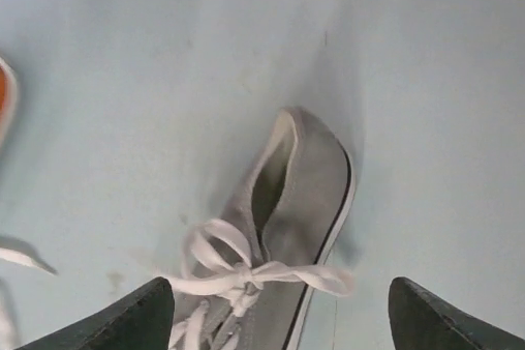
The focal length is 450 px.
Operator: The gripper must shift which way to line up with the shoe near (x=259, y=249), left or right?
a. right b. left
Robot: b
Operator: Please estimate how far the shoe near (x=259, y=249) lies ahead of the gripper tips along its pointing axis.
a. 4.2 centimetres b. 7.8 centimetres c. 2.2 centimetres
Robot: b
